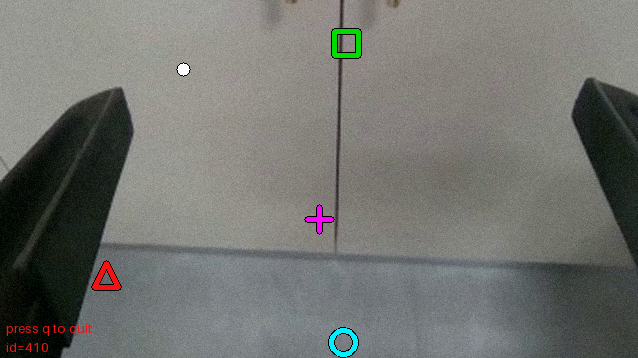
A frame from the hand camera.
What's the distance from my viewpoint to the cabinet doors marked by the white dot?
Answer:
Its depth is about 545 millimetres.
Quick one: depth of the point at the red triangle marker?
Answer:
About 897 millimetres.
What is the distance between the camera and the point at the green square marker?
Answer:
515 millimetres or so.
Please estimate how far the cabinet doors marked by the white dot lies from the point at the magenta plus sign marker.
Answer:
My estimate is 283 millimetres.
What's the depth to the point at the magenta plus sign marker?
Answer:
752 millimetres.
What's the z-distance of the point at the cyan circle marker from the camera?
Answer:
The point at the cyan circle marker sits about 860 millimetres away.
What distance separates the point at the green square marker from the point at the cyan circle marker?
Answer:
roughly 487 millimetres
